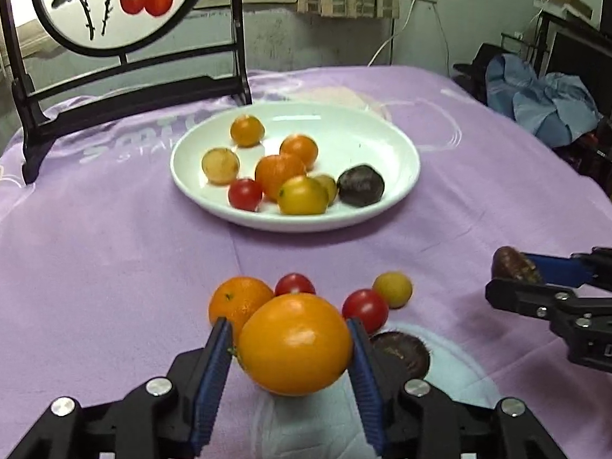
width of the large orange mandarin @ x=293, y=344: 0.04 m.
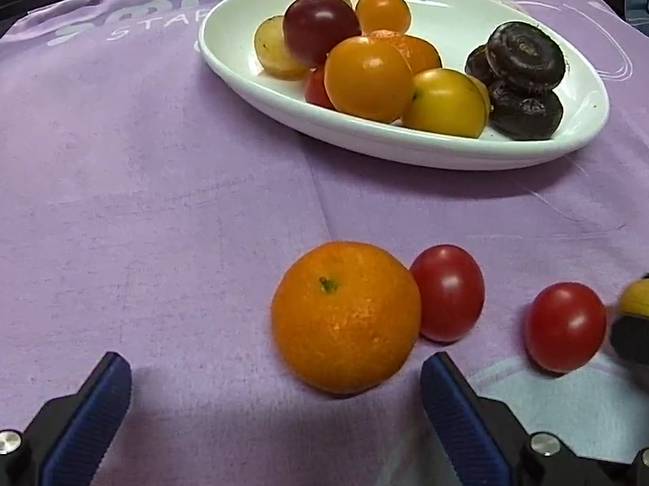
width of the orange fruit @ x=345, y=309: 0.04 m.
